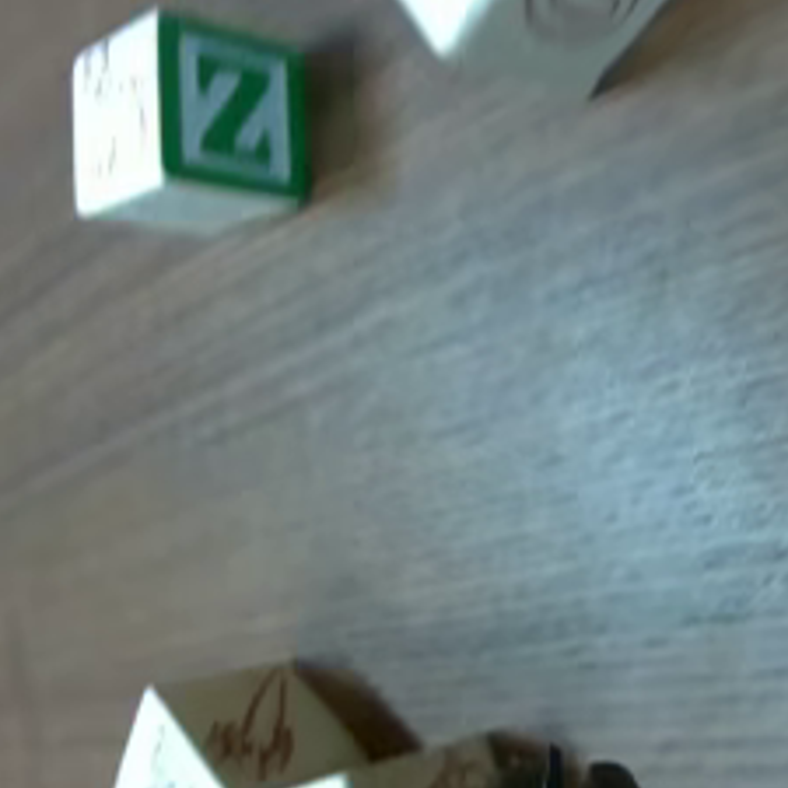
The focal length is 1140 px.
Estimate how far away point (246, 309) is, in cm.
22.5
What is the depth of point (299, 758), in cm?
19.0
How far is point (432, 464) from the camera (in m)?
0.19
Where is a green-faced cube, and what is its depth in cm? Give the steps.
Location: (183, 85)
Opposite edges: (75, 122), (302, 122)
Span in the image = 302 - 75 = 227 px
Actual span ≈ 4.0 cm
Distance from the camera = focal length · actual span / span in the image = 1140 · 4.0 / 227 = 20.1 cm
